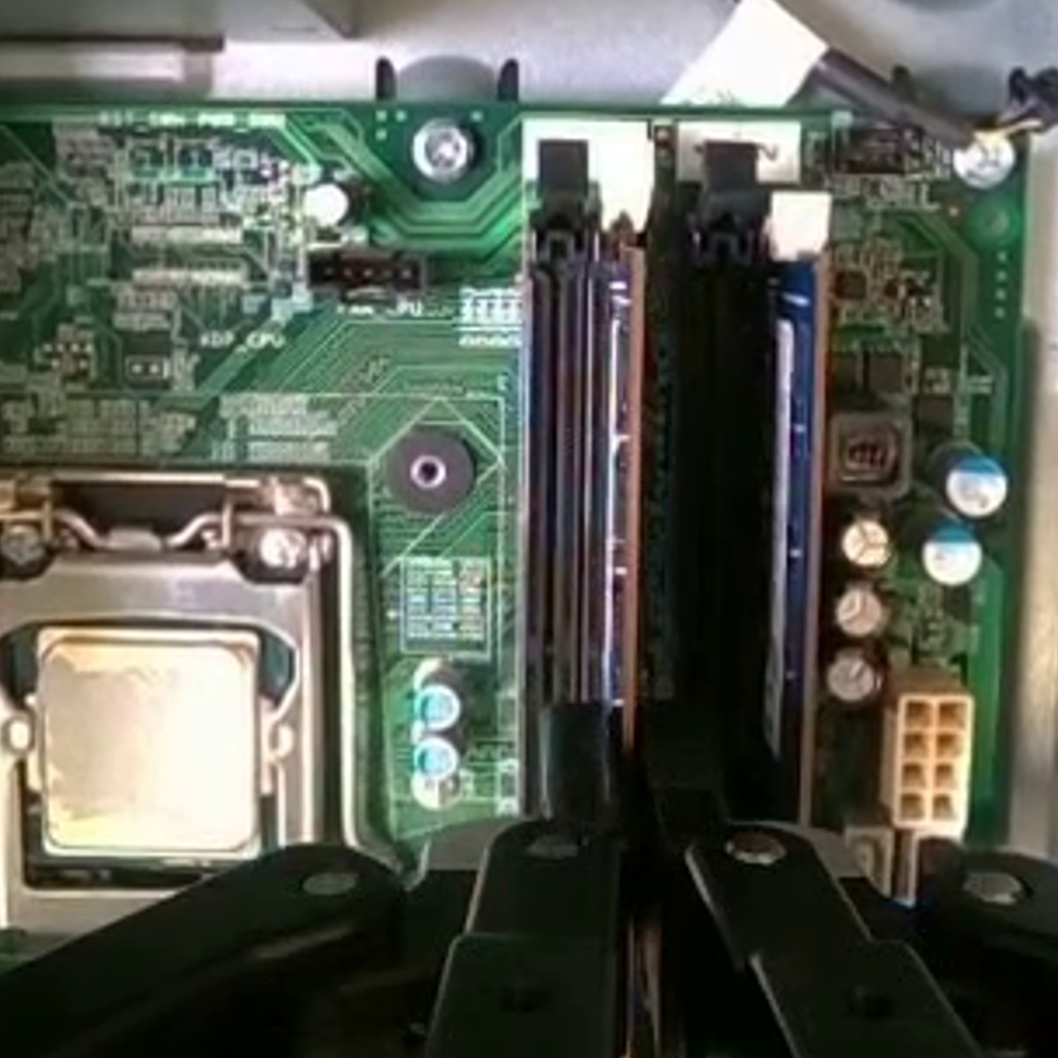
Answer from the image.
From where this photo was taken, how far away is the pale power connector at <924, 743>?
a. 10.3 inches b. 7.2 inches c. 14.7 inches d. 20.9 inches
b
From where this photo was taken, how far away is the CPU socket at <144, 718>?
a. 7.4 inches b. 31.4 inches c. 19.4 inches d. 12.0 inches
a
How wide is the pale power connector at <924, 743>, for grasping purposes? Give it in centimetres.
1.2 centimetres
